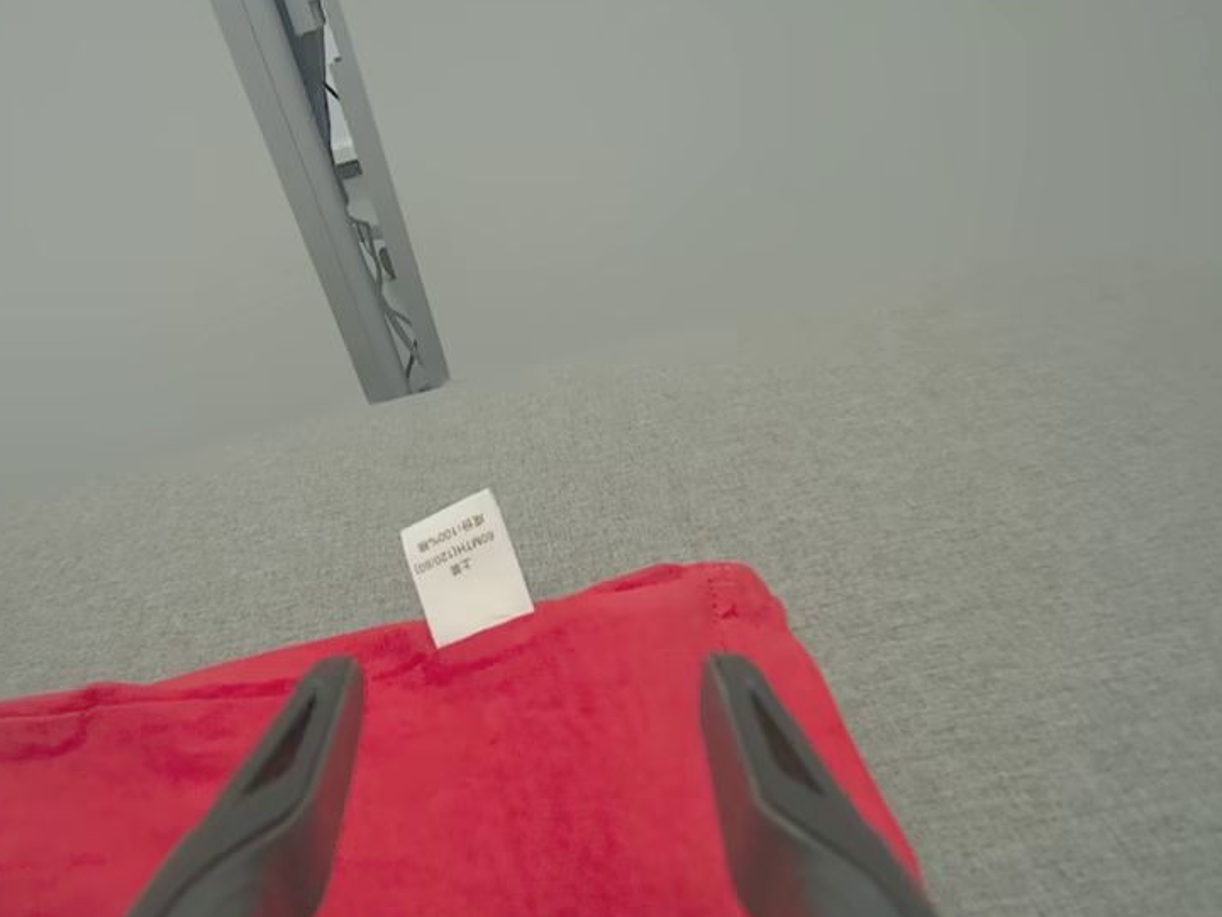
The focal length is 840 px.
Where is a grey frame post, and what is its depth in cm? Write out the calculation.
Pixel: (316, 151)
Edges: (276, 171), (379, 136)
Apparent size = √((379 − 276)² + (171 − 136)²) = 109 px
Actual size ≈ 7.3 cm
Depth = focal length × actual size ÷ apparent size = 840 × 7.3 ÷ 109 = 56.3 cm
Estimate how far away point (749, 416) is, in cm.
28.7
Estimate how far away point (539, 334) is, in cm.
63.9
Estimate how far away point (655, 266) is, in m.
0.610
